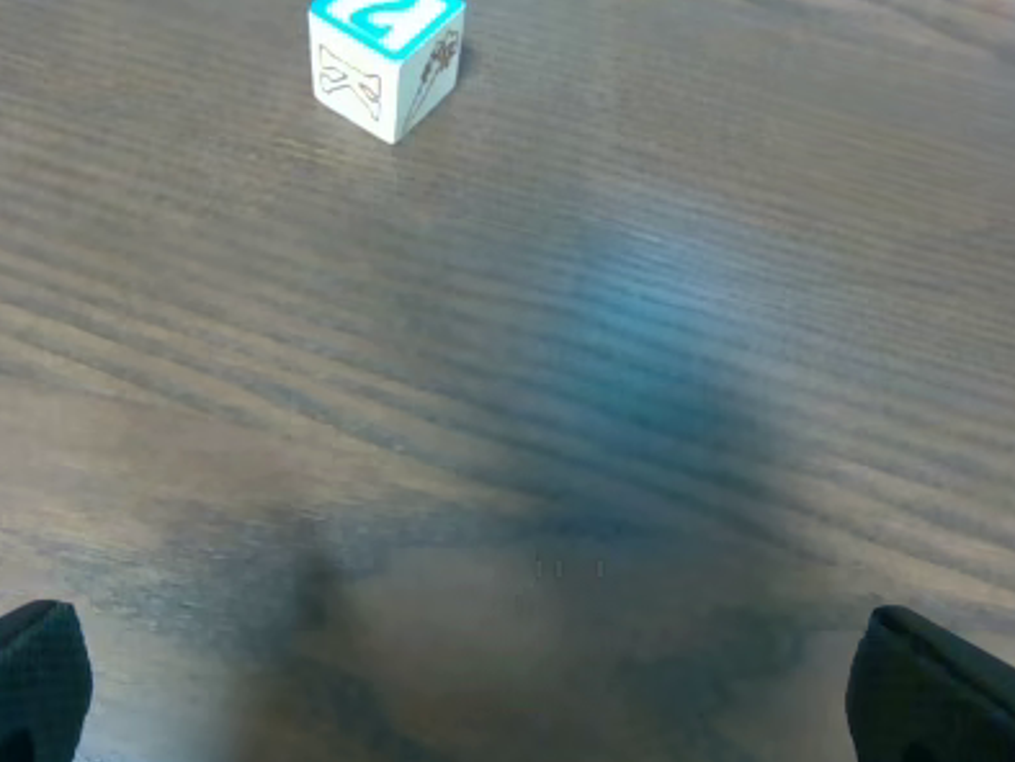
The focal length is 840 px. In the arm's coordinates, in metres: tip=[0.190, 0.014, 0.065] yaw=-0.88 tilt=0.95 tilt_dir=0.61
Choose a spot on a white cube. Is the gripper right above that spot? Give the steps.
White cube: at (385, 19)
Where the gripper would land: (413, 712)
Error right in the image ≈ -0.014 m
Error up in the image ≈ 0.154 m
Image right, in the arm's axes = (cos(yaw), sin(yaw)) = (cos(-0.88), sin(-0.88)) = (0.637, -0.771)
Image up, in the arm's axes = (-sin(yaw), cos(yaw)) = (0.771, 0.637)
Move = error right · image right + error up · image up = -0.014 · (0.637, -0.771) + 0.154 · (0.771, 0.637) = (0.110, 0.109) m
Goal = tip + move = (0.190, 0.014) + (0.110, 0.109) = (0.300, 0.123) m
Length of the move = √(0.110² + 0.109²) = 0.155 m
Lined up (within 0.02 m)? 0.155 ≥ 0.02, so no
